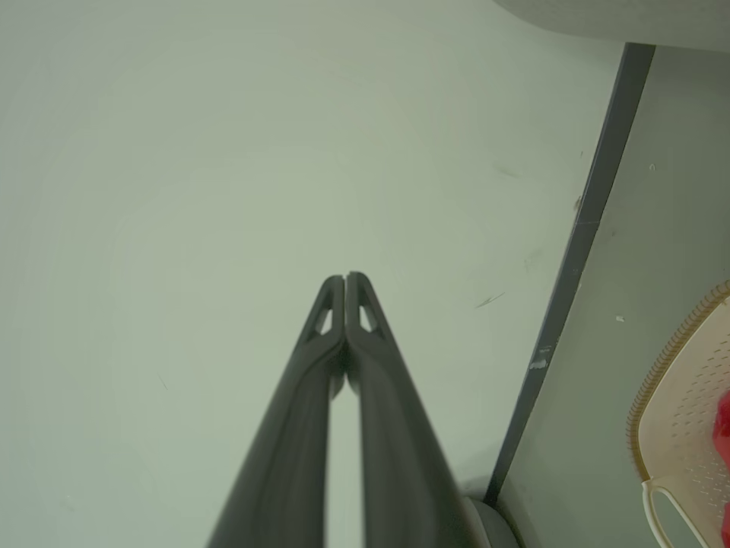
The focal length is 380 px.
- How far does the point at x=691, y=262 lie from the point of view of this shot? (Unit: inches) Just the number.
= 19.8
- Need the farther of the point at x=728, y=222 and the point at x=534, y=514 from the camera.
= point at x=534, y=514
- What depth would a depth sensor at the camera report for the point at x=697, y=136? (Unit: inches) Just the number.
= 18.6
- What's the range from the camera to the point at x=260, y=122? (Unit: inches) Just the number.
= 17.9
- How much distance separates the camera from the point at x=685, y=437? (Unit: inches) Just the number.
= 17.1
